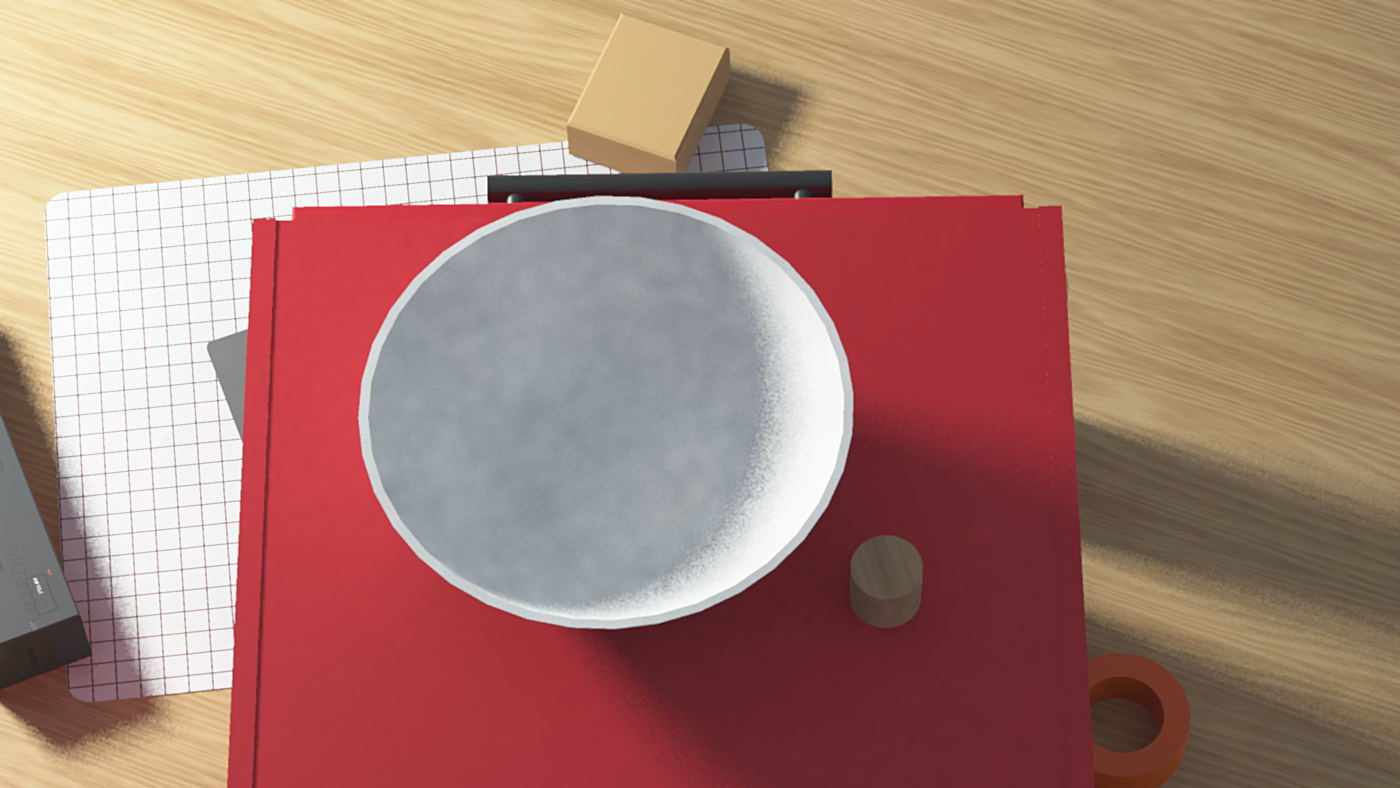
* **foreground pick, the cylinder at (886, 581) vs the spot at pixel (1398, 741):** The cylinder at (886, 581).
* **estimated depth of the block at (648, 99):** 1.87 meters.
* **lens-to-bowl at (606, 412) distance:** 1.49 meters.
